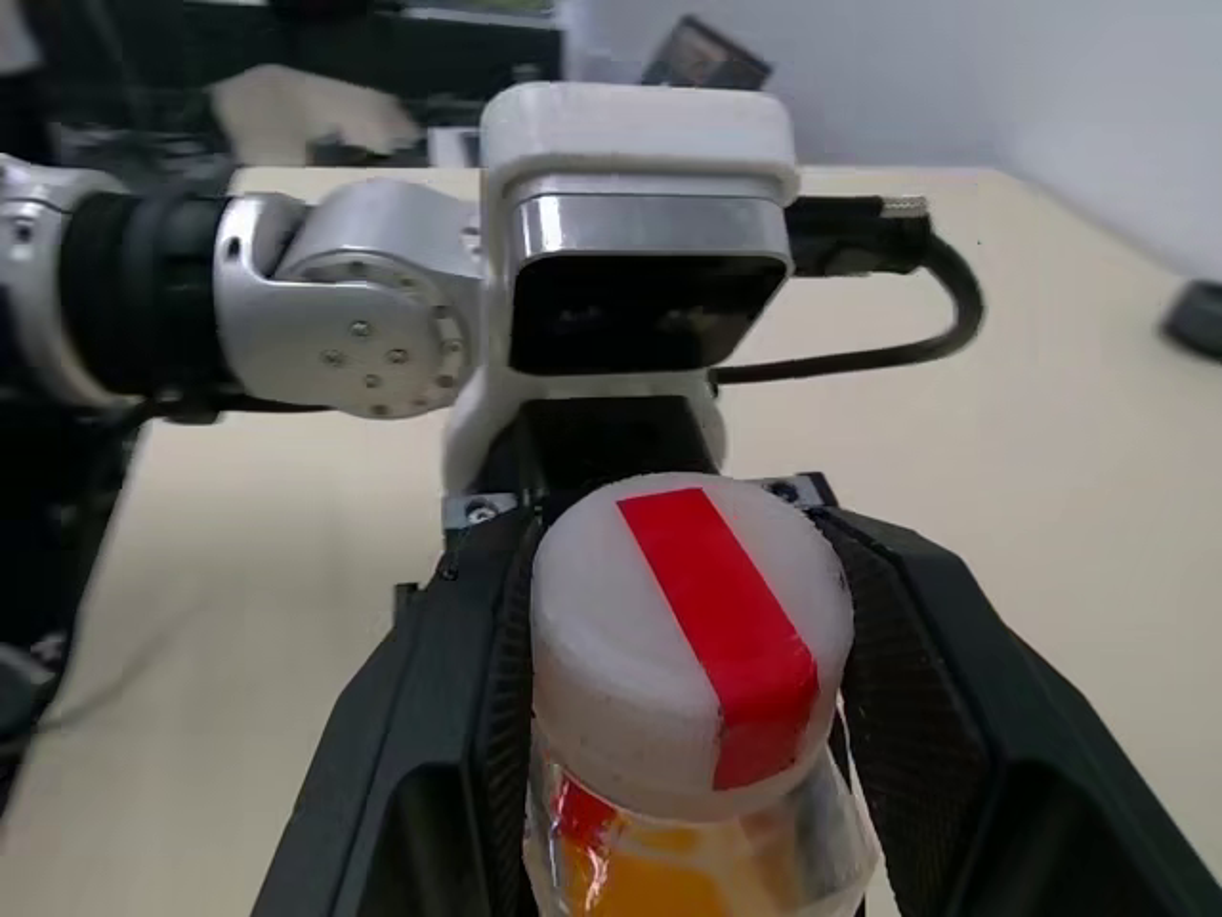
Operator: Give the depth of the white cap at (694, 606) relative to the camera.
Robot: 82mm
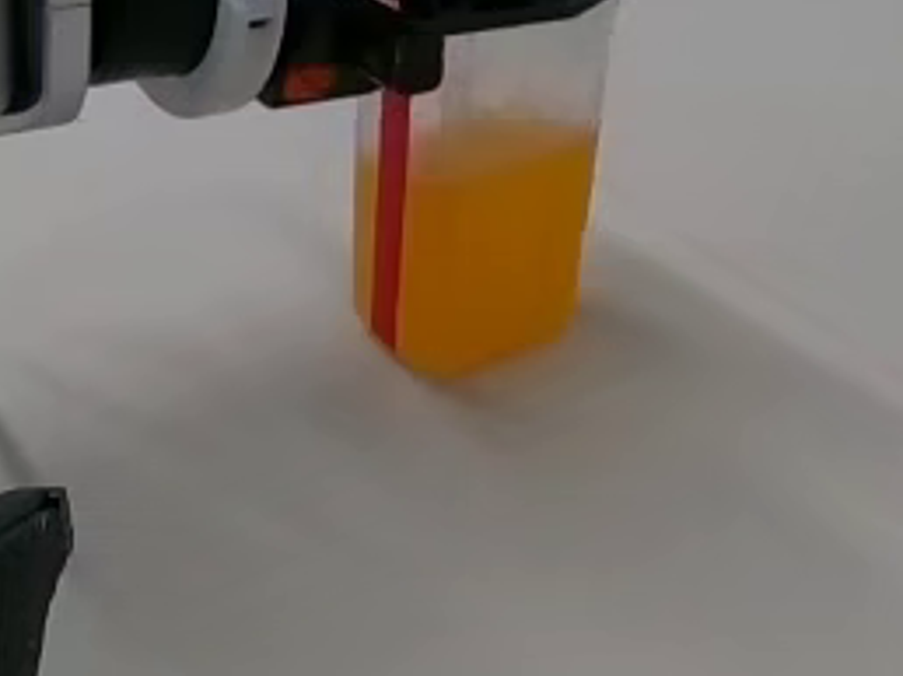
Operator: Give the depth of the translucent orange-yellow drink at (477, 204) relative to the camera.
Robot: 347mm
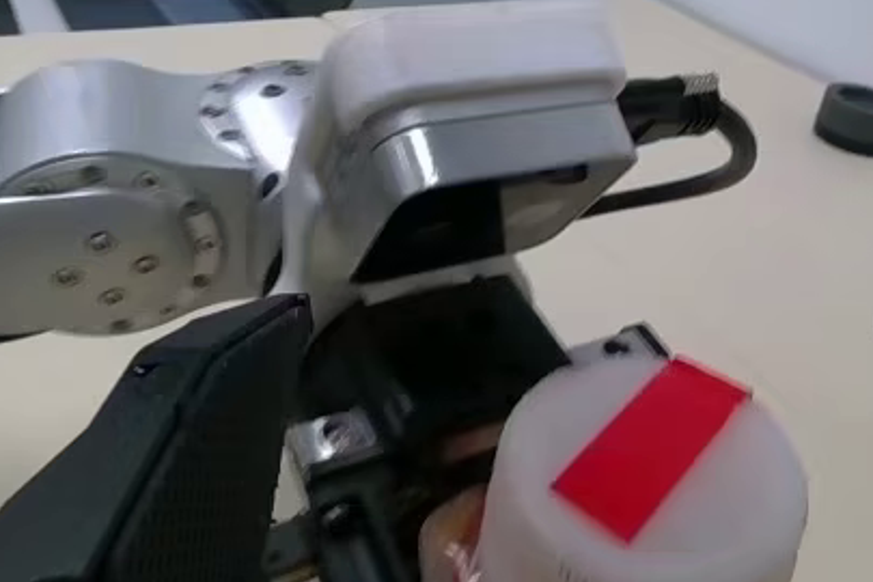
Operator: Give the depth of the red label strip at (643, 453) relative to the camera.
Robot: 110mm
